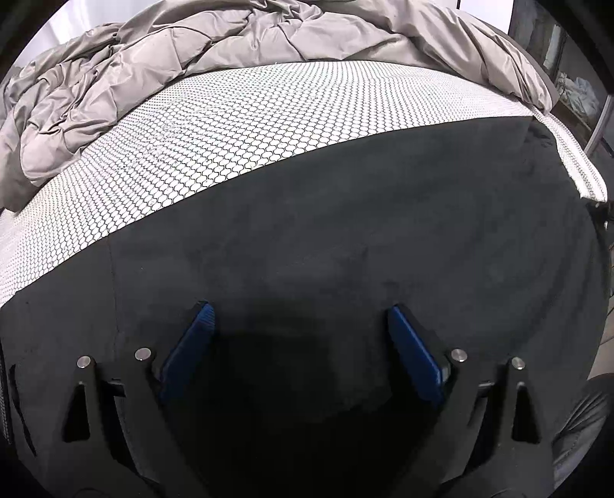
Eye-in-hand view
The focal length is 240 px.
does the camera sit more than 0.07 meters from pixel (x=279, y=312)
yes
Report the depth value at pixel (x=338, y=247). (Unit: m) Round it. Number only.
0.16
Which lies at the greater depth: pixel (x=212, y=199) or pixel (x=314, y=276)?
pixel (x=212, y=199)
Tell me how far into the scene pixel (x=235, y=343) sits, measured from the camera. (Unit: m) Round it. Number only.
0.12
